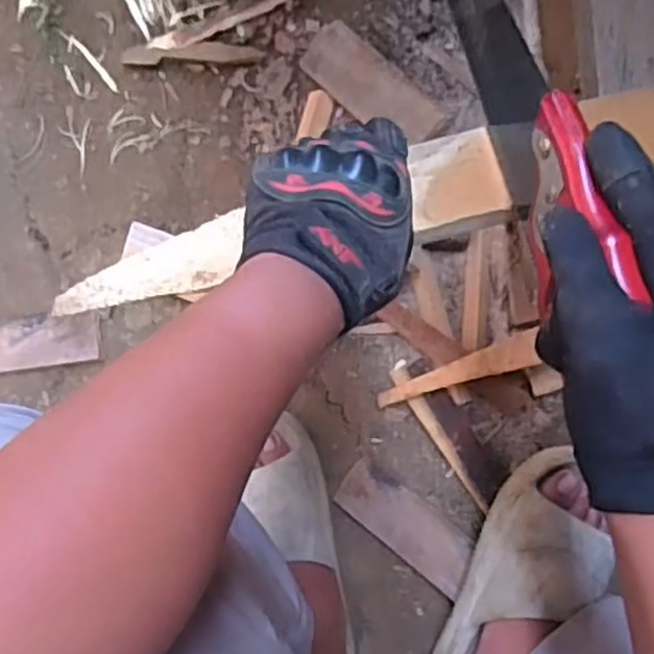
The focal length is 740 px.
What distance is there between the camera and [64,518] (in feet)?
0.81

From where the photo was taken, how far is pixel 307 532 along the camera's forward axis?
68.8 cm

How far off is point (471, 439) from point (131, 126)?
0.51m

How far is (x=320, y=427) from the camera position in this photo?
77.2 cm

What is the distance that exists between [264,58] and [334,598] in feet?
1.85

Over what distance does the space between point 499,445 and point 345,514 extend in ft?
0.56

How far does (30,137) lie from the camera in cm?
89.7

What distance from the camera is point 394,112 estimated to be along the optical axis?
0.75 metres

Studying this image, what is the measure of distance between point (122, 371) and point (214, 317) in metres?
0.06

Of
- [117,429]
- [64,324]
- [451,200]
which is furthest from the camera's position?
[64,324]

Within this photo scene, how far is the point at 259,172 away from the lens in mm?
433

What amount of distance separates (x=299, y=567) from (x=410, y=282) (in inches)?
12.03

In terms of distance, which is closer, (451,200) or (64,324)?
(451,200)

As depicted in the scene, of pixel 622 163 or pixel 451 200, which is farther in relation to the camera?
pixel 451 200

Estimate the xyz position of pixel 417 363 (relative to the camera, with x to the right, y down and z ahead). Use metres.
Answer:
(0.094, 0.041, 0.757)

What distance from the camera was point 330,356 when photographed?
78.6 cm

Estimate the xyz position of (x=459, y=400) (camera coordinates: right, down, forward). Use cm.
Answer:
(13.3, 7.6, 73.4)

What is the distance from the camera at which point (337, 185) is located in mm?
422

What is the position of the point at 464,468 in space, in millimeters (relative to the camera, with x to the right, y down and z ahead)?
(137, 142, 716)

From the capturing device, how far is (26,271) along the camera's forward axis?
866 millimetres

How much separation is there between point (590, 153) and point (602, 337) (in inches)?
3.77

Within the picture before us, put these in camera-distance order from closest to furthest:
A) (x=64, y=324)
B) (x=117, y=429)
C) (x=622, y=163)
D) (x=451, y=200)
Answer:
(x=117, y=429), (x=622, y=163), (x=451, y=200), (x=64, y=324)
